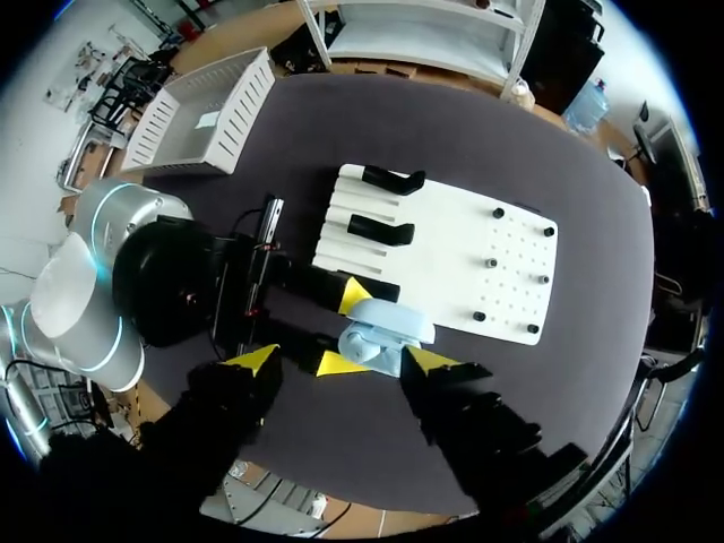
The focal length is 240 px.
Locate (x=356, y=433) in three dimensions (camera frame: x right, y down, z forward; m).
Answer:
(0.011, 0.219, 0.252)

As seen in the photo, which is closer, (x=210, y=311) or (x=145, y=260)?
(x=145, y=260)

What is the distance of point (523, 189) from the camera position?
0.241 metres

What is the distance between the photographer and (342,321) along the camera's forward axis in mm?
270

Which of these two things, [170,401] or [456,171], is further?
[170,401]

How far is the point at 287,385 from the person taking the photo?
0.904 feet

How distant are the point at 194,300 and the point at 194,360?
0.942 ft

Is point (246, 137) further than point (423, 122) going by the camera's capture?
Yes

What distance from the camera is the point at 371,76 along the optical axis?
0.300 m

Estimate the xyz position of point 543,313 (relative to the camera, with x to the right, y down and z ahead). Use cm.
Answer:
(24.0, 6.2, 21.6)

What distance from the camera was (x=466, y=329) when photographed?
0.776ft

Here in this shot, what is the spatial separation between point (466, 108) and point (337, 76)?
0.215m

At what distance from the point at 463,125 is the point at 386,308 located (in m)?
0.298

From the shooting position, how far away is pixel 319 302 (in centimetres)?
14.1

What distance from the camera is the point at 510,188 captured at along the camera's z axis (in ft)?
0.805

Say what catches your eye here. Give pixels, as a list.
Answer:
- case (385, 335)

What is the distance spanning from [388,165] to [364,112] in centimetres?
9.9

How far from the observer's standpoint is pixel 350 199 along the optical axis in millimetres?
275
